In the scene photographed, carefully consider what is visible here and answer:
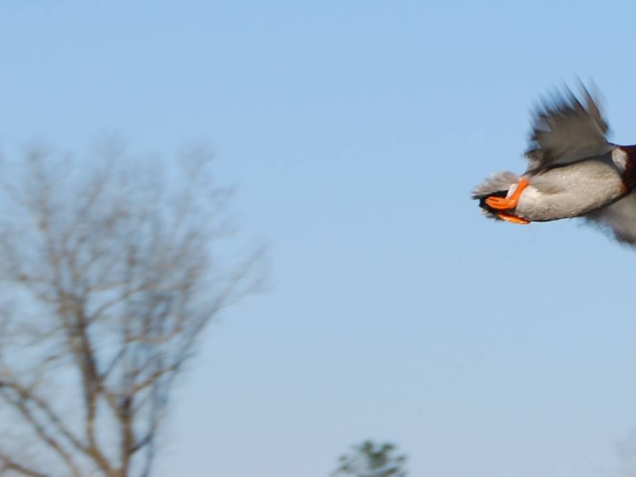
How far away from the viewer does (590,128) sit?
9.46 metres

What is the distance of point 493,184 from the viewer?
9.84 metres

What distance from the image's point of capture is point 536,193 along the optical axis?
31.9 feet

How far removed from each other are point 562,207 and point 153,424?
1028 centimetres

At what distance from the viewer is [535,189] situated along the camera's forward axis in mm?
9728

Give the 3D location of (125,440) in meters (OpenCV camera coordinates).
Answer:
(-1.96, 2.06, 19.26)

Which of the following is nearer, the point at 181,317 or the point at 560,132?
the point at 560,132

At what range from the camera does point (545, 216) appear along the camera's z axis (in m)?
9.80

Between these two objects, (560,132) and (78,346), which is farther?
(78,346)

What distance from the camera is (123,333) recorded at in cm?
1981

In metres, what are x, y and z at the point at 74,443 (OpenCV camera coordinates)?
(-2.47, 2.09, 19.20)

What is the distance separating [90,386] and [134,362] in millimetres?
524

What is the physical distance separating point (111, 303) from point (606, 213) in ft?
31.5

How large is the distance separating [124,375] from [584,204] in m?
10.5

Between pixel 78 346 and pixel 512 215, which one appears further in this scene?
pixel 78 346

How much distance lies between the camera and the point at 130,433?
19274 millimetres

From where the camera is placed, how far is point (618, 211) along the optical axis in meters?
11.1

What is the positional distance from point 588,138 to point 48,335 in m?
11.0

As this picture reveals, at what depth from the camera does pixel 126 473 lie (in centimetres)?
1925

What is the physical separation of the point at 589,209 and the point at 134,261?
435 inches

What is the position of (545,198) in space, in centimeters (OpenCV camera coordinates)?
(119, -21, 973)
